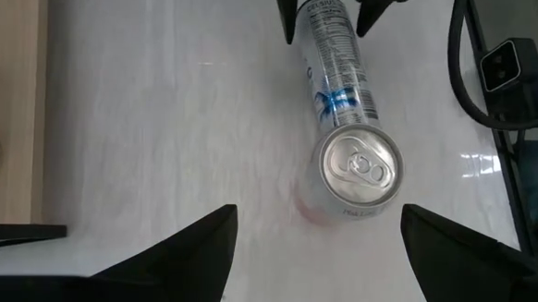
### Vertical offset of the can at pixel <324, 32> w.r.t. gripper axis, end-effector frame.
That's 0.077 m up, gripper frame.

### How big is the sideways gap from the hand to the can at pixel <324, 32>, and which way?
Probably 0.023 m right.

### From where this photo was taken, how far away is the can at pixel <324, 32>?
It's about 0.286 m away.

